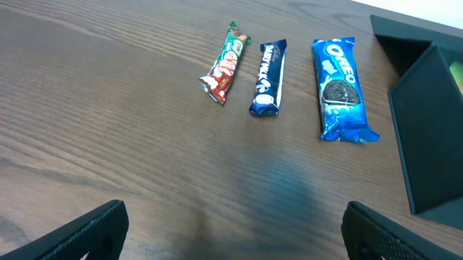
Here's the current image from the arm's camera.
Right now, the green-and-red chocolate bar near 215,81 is 19.2 centimetres from the gripper tips.
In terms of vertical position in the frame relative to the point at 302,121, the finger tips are further down.
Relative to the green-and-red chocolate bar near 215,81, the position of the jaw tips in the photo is lower.
